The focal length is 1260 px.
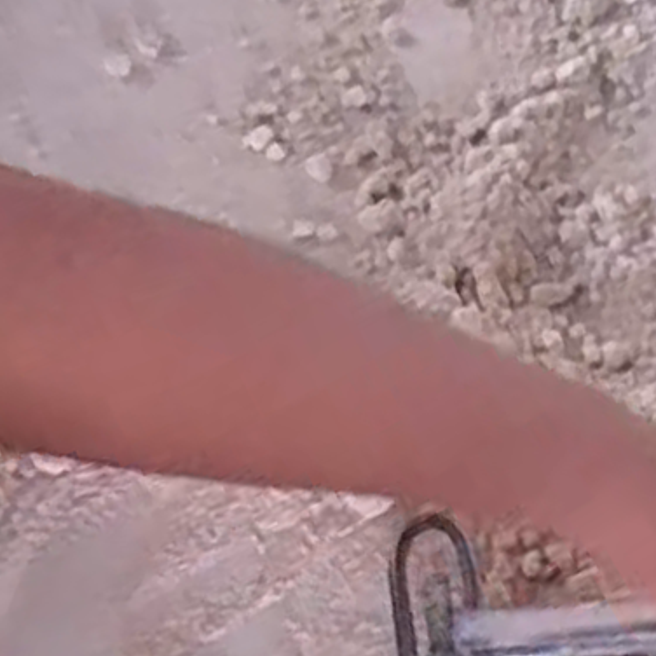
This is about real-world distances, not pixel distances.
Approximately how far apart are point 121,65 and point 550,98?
26.1 cm

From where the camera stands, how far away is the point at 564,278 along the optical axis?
2.246 ft

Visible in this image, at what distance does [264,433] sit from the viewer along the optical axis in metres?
0.32

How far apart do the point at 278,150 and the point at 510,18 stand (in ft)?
0.56

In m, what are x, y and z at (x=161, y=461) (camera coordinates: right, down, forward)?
(-0.041, 0.033, 0.318)

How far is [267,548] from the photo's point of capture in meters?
0.62

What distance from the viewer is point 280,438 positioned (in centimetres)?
32.8

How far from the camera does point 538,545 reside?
2.004 ft

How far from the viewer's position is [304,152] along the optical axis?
29.35 inches

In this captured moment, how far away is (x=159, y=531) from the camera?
2.063 ft

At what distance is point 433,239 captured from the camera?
68.9cm

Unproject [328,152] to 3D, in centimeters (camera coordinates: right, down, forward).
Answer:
(0.2, -10.2, 74.3)

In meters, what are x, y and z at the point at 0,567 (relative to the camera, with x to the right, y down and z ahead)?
(-0.158, 0.117, 0.625)

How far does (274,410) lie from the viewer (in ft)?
1.05
